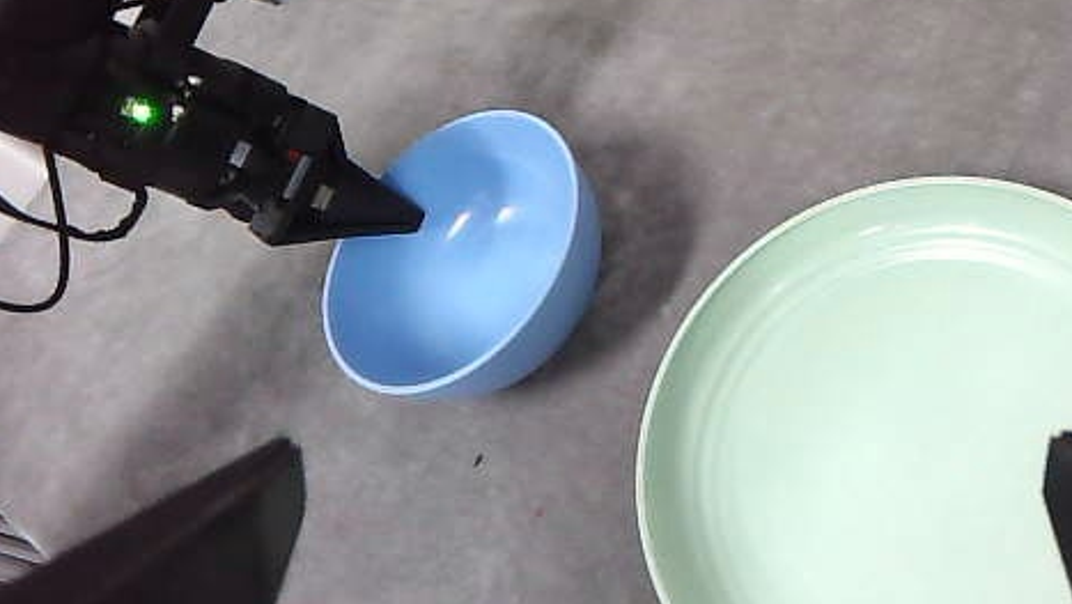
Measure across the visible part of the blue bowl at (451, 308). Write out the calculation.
Actual size ≈ 13.2 cm
Edge pixels: (384, 391), (558, 135)
Size in the image = √((558 − 384)² + (391 − 135)²) = 310 px
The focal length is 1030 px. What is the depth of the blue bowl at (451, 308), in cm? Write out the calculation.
Distance from the camera = focal length × actual size ÷ size in the image = 1030 × 13.2 ÷ 310 = 43.9 cm
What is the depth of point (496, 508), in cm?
43.0
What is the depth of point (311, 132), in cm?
43.8
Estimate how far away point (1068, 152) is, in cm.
39.7
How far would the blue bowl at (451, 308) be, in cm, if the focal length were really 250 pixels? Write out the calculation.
Distance from the camera = focal length × actual size ÷ size in the image = 250 × 13.2 ÷ 310 = 10.6 cm
